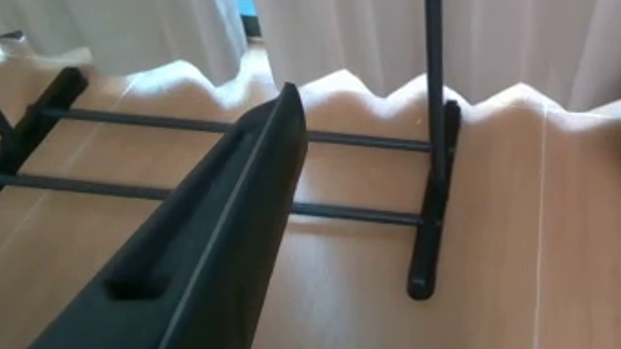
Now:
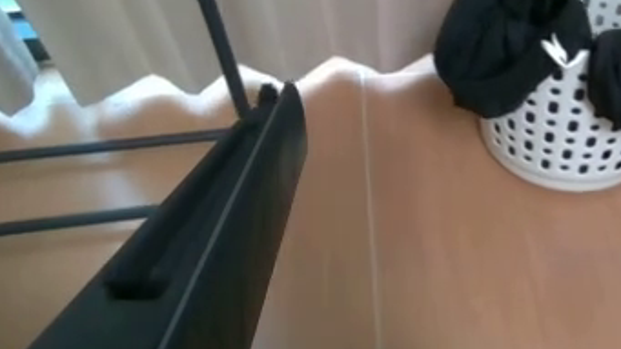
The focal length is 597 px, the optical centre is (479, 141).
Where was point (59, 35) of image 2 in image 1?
[274, 17]
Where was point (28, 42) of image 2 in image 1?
[244, 18]
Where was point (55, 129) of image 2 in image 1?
[250, 105]
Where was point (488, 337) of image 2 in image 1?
out of view
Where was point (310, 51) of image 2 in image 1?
[501, 75]
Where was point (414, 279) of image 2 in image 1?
[576, 346]
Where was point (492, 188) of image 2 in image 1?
out of view
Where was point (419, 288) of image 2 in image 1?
out of view
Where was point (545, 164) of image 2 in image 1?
out of view
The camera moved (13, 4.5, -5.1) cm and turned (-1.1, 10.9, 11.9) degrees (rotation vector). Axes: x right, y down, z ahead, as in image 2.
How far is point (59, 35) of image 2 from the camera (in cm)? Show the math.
In image 1: (274, 17)
Lens distortion: too large to triangulate
Depth ≈ 98.7 cm
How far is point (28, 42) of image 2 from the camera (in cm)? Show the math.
In image 1: (244, 18)
Lens distortion: too large to triangulate
Depth ≈ 116.3 cm
